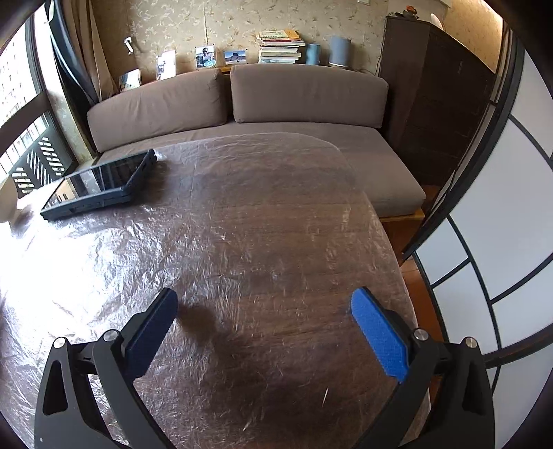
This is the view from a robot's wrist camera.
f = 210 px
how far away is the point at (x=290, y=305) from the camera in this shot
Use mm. Maybe 111 mm.
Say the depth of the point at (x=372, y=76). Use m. Maybe 0.891 m.
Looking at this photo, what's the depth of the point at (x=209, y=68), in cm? The depth is 97.8 cm.
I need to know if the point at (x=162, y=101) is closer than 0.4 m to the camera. No
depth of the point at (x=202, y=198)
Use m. About 0.159 m.
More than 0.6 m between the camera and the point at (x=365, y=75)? Yes
